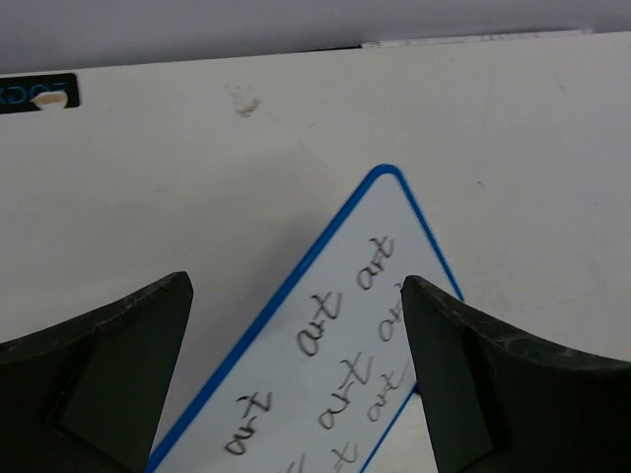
1. How far away from the viewer does the spot at pixel (220, 266) sit? No need to be exact.
36 centimetres
2. Estimate the real-world distance between the spot at pixel (411, 220) and the spot at pixel (246, 63). No need to be exact.
25 centimetres
3. Report the point-to-point distance between the spot at pixel (589, 402) and the spot at pixel (362, 132). No need to be exact.
38 centimetres
4. What depth does the camera see the spot at pixel (589, 402) at? No need to be exact.
5 centimetres
5. Which is farther away in this picture, the spot at pixel (411, 220) or the spot at pixel (246, 63)?
the spot at pixel (246, 63)
6. which is nearer, the spot at pixel (362, 132) or the spot at pixel (348, 329)
the spot at pixel (348, 329)
7. the depth at the spot at pixel (218, 438)? No need to be exact.
22 centimetres
